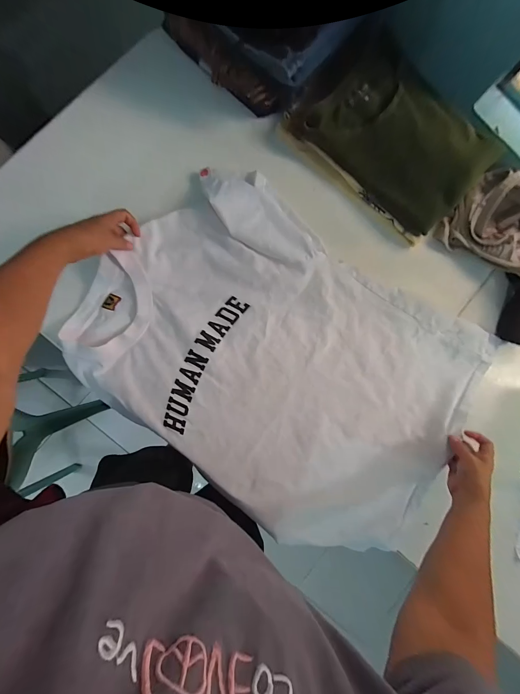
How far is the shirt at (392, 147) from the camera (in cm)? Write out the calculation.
Edges: (320, 66), (458, 202)
True span ≈ 34.7 cm
Span in pixels = √((458 − 320)² + (202 − 66)²) = 194 px
Focal length ≈ 280 px
Depth = focal length × true span ÷ span in pixels = 280 × 34.7 ÷ 194 = 50.1 cm
